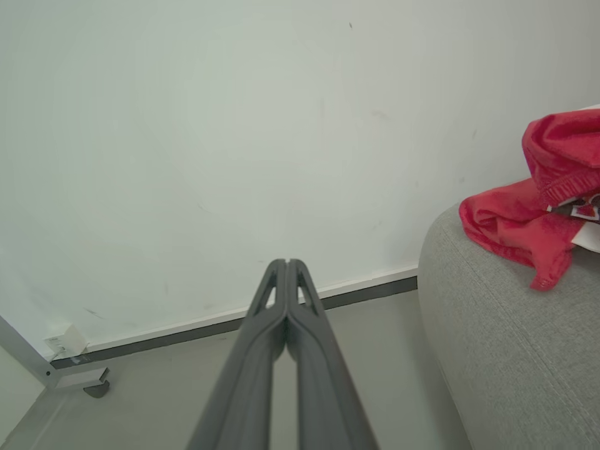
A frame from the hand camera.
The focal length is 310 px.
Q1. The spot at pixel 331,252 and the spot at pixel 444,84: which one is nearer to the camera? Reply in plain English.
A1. The spot at pixel 444,84 is the nearer one.

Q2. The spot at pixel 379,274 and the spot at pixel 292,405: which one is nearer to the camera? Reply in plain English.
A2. The spot at pixel 292,405 is the nearer one.

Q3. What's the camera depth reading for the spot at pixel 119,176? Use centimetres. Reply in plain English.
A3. Approximately 66.1 cm.

